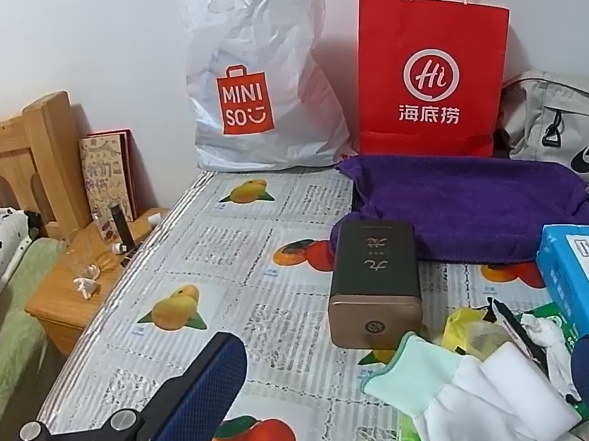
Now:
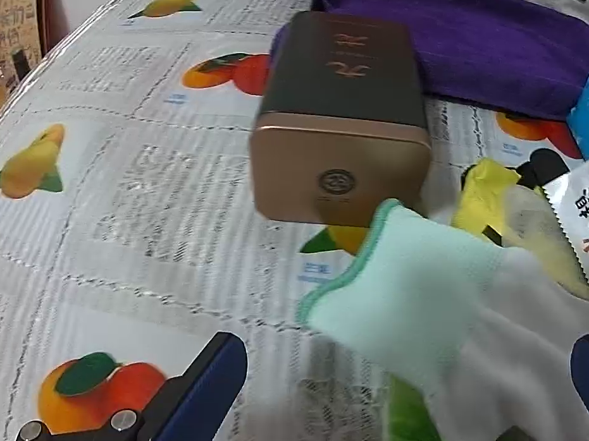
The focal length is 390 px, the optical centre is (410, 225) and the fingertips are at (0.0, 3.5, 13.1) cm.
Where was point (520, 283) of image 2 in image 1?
[467, 373]
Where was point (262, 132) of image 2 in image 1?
[333, 306]
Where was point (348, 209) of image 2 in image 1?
[382, 340]
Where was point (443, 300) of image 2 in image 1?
[426, 382]
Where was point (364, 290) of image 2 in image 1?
[388, 381]
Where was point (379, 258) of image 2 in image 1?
[398, 365]
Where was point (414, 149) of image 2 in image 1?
[414, 307]
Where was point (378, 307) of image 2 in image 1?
[395, 388]
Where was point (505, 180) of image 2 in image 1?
[472, 318]
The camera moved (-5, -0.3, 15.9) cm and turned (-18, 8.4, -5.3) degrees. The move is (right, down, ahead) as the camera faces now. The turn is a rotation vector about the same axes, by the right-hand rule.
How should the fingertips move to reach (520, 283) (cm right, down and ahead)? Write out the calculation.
Match in image 1: (467, 373)
Lens distortion: small
With the camera's turn undone = (467, 373) rotated by (18, -8.4, 5.3) degrees = (400, 245)
Parallax in x = 400 - 520 = -120 px
Pixels from centre = 400 - 410 = -10 px
Depth = (focal length × move right - pixels from centre × move ahead) / parallax = (390 × (-5) - (-10) × 15.9) / (-120) = (-1950 - (-159)) / (-120) = -1791 / (-120) = 14.9 cm
Right of the camera ≈ 4.4 cm
Down from the camera ≈ 2.3 cm
Offset = (right, down, depth) - fingertips = (4.4, 2.3, 14.9) - (0.0, 3.5, 13.1) = (4.4, -1.2, 1.8) cm
Is that point where the fingertips would close? no
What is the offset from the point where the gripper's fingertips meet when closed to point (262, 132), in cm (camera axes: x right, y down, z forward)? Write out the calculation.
Match in image 1: (333, 306)
Lens distortion: too large to triangulate
Estimated depth ≈ 14.8 cm
Right of the camera ≈ -6.0 cm
Down from the camera ≈ -3.8 cm
Offset = (right, down, depth) - fingertips = (-6.0, -3.8, 14.8) - (0.0, 3.5, 13.1) = (-6.0, -7.3, 1.7) cm
Is that point where the fingertips would close? no
